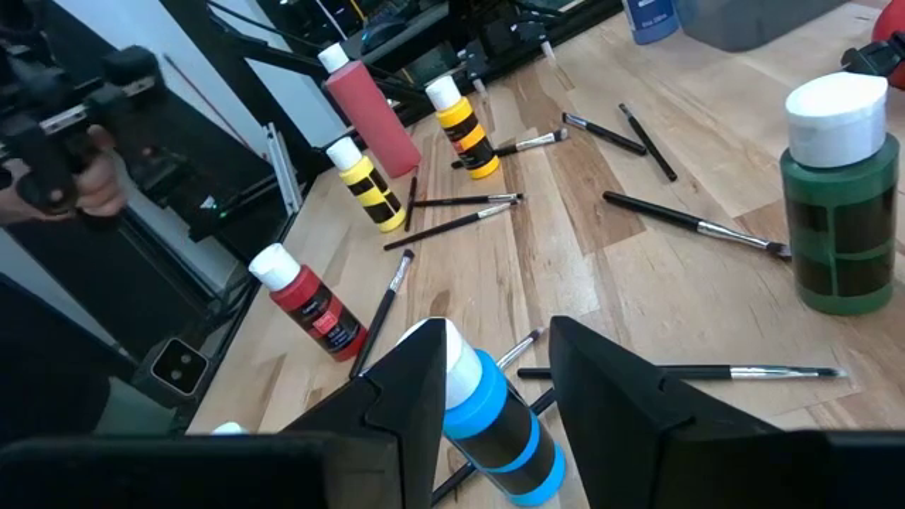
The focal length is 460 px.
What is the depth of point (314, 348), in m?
0.39
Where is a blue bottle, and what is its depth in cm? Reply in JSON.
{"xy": [661, 26], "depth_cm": 49.5}
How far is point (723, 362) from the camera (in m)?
0.21
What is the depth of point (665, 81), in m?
0.43
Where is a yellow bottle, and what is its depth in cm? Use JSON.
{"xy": [460, 125], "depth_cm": 43.2}
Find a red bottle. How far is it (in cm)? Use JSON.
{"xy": [354, 89], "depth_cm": 51.4}
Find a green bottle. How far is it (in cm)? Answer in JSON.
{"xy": [840, 157], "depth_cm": 15.6}
